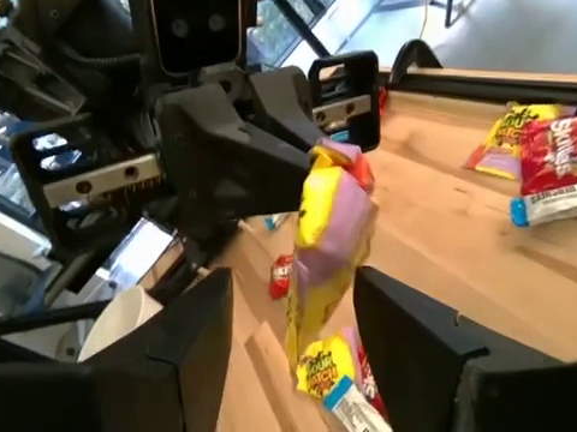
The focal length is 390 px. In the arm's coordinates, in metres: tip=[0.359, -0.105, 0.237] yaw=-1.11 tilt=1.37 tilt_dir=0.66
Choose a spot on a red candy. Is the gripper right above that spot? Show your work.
Red candy: at (565, 161)
Where the gripper would land: (300, 282)
Gap right in the picture ≈ 0.123 m
Gap up in the picture ≈ 0.208 m
Picture right, in the arm's axes = (cos(yaw), sin(yaw)) = (cos(-1.11), sin(-1.11)) = (0.445, -0.896)
Picture up, in the arm's axes = (-sin(yaw), cos(yaw)) = (0.896, 0.445)
Move = gap right * picture right + gap up * picture up = 0.123 * (0.445, -0.896) + 0.208 * (0.896, 0.445) = (0.241, -0.018) m
New position = tip + move = (0.359, -0.105) + (0.241, -0.018) = (0.600, -0.123) m
Distance to move = sqrt(0.241^2 + (-0.018)^2) = 0.242 m
Lined up (within 0.02 m)? 0.242 >= 0.02, so no
